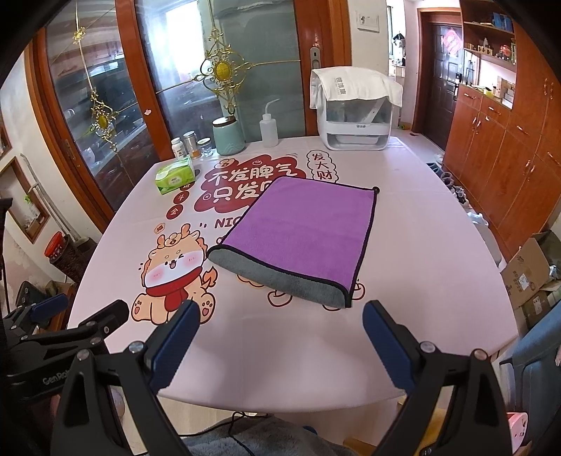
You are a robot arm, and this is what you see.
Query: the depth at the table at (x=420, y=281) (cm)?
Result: Approx. 35.1 cm
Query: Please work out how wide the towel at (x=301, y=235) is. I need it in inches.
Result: Approx. 11.8 in
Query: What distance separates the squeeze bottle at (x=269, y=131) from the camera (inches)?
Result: Approx. 28.4 in
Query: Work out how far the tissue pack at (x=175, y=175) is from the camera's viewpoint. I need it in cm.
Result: Approx. 62.0 cm
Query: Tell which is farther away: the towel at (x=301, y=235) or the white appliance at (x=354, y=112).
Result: The white appliance
